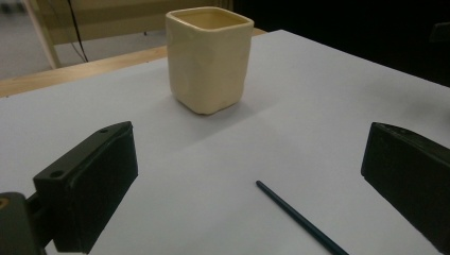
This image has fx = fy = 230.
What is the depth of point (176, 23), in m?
0.250
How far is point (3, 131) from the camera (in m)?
0.252
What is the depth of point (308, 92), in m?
0.376
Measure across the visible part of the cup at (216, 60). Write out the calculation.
Actual span ≈ 9.9 cm
Edges: (168, 60), (247, 60)
Apparent span = 247 − 168 = 79 px
